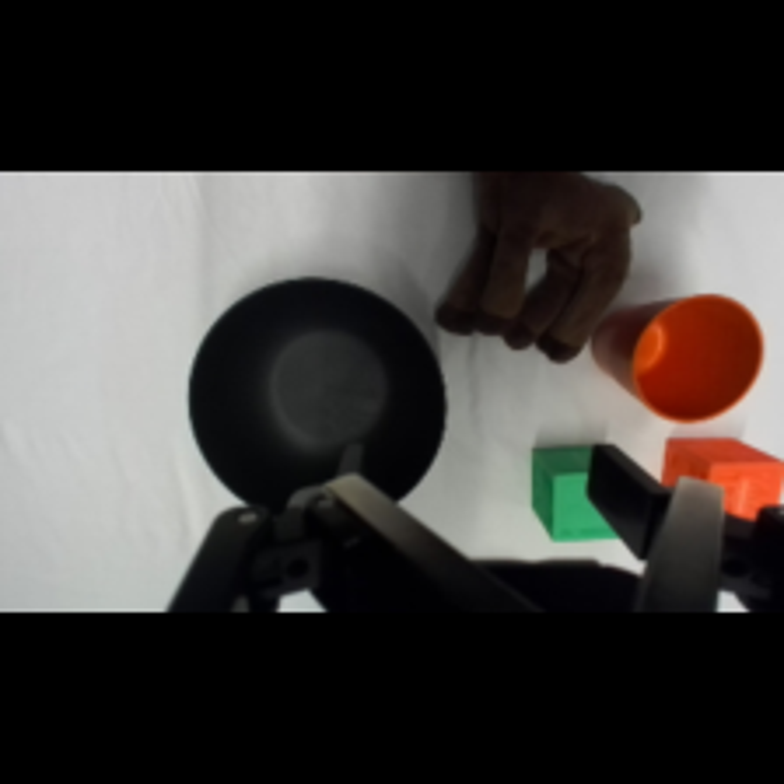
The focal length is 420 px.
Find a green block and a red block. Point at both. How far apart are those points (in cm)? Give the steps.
Green block: pixel (565, 491), depth: about 31.4 cm
Red block: pixel (726, 474), depth: about 30.5 cm
Difference across the image: about 11.4 cm
Depth difference = 31.4 - 30.5 = 0.9 cm
Straight-line distance = sqrt(difference across the image^2 + depth difference^2) = sqrt(11.4^2 + 0.9^2) = 11.4 cm
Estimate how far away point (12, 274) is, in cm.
33.2
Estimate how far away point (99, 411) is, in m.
0.36
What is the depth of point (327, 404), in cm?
35.2
